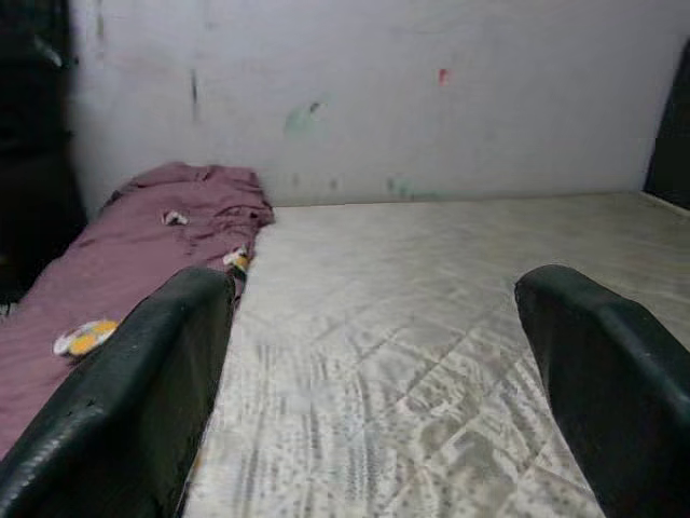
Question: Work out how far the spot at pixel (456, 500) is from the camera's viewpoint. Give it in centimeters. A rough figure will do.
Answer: 48 centimeters

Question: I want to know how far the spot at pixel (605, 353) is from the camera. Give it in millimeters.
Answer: 73 millimeters

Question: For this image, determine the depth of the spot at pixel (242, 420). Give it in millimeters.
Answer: 597 millimeters

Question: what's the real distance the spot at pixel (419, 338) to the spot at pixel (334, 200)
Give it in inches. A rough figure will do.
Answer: 29 inches

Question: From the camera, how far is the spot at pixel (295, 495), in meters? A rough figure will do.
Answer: 0.50 meters

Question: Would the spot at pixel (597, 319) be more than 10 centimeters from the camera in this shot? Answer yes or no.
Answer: no

